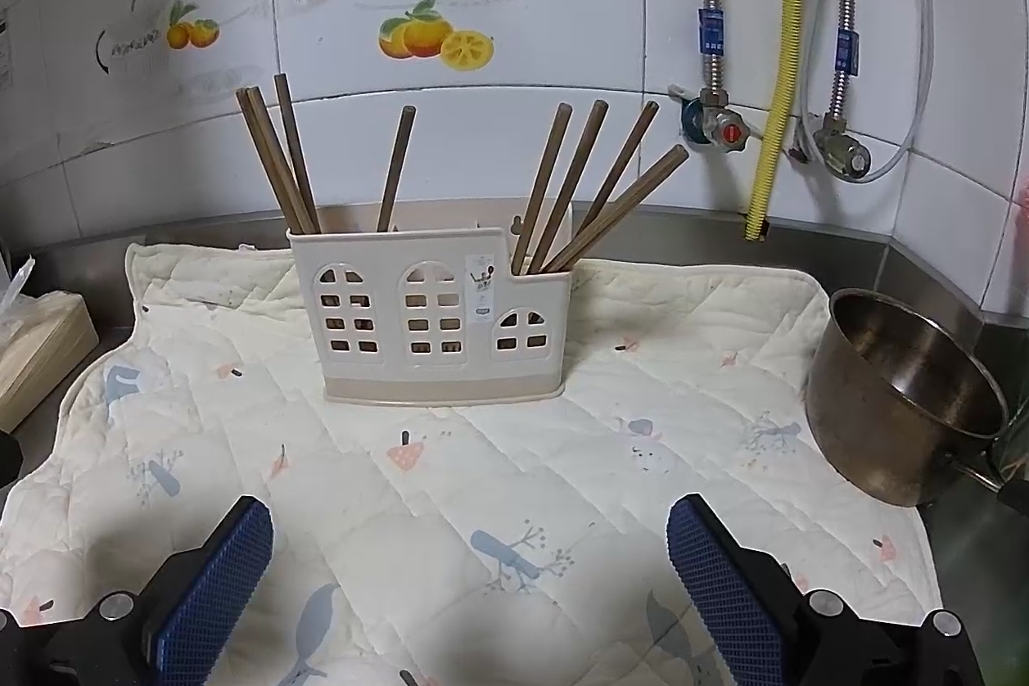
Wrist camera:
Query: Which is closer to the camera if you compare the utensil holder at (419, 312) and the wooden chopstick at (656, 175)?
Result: the wooden chopstick
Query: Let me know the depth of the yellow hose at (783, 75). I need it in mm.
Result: 327mm
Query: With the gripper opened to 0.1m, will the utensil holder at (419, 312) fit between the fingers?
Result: no
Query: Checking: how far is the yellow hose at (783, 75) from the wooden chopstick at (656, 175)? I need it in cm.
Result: 24.3cm
